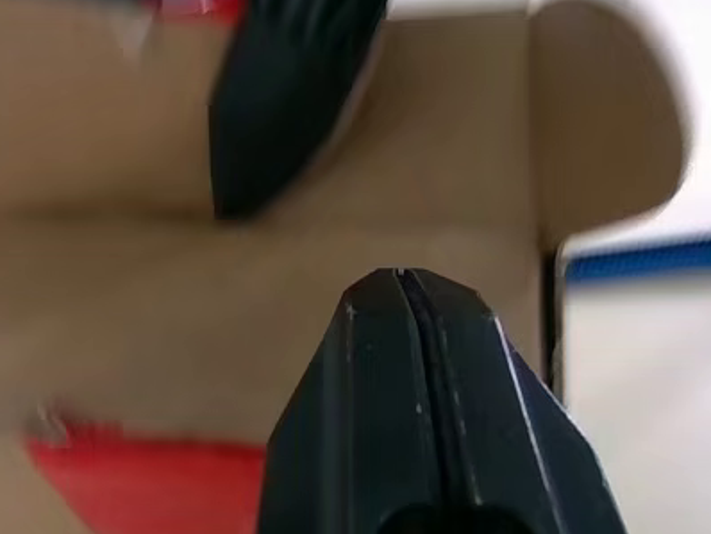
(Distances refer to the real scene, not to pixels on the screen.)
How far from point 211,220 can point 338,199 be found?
35 mm

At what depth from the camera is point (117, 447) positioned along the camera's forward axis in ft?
0.429

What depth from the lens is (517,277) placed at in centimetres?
15.8

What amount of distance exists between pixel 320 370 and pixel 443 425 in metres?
0.014

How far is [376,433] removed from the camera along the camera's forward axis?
0.061m

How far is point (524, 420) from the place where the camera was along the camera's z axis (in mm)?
63

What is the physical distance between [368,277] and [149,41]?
4.23 inches

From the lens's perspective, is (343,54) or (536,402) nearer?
(536,402)

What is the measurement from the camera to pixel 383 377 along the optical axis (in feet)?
0.216

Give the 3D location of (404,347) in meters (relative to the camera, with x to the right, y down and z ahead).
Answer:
(0.005, 0.008, 0.070)

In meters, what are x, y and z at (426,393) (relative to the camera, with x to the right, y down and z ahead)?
(0.006, 0.012, 0.065)

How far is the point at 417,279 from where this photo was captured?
0.086m

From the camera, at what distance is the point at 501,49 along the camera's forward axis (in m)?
0.155

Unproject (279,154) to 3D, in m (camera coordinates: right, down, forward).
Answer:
(-0.018, -0.027, 0.171)

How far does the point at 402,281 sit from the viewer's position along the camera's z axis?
3.39 inches

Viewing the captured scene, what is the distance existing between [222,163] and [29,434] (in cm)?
7.7

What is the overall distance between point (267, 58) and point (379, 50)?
0.093 ft

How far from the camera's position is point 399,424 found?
62mm

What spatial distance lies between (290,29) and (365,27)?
17mm

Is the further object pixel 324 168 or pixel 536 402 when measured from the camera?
pixel 324 168
